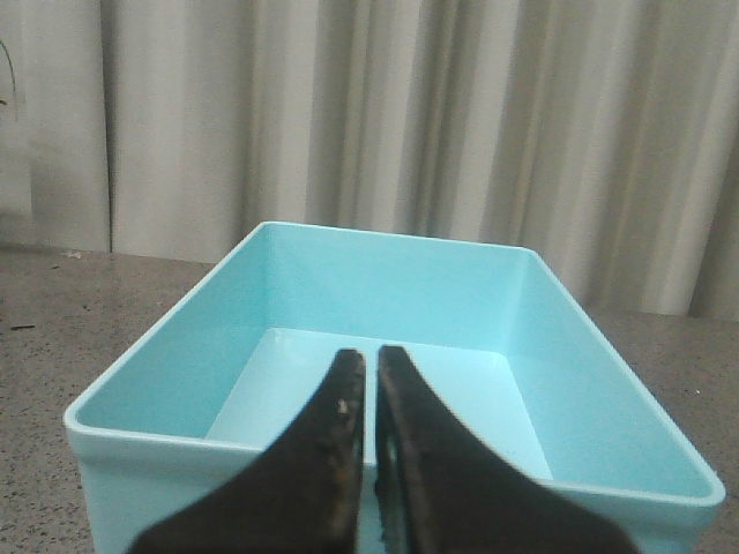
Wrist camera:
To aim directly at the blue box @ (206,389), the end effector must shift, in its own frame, down.
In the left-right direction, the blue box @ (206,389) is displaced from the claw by 10.0 cm left.
